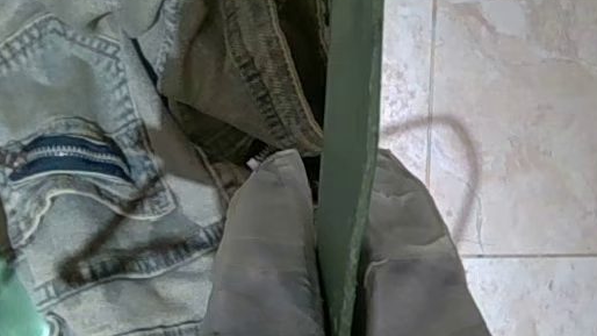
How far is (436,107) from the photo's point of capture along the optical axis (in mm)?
807

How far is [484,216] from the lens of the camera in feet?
2.712

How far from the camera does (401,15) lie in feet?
2.580

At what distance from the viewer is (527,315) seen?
2.778 ft

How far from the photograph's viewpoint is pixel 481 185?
822 millimetres

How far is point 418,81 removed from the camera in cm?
80.0

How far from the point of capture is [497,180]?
0.825 metres

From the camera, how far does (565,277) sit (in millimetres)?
847
